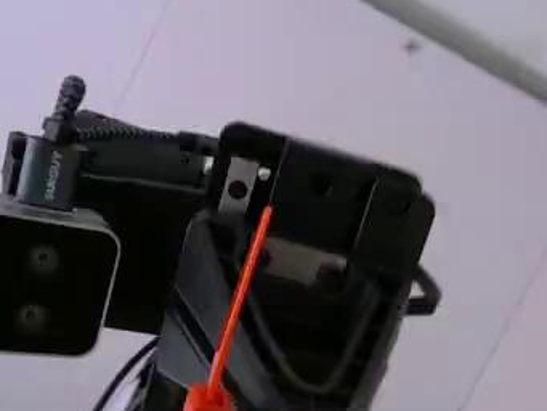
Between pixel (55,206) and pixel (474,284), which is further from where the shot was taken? pixel (474,284)
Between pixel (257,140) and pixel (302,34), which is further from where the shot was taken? pixel (302,34)
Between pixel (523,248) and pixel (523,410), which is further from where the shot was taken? pixel (523,248)
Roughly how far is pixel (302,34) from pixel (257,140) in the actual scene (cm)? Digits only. 67.0
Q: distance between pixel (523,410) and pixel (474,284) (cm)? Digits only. 18.5
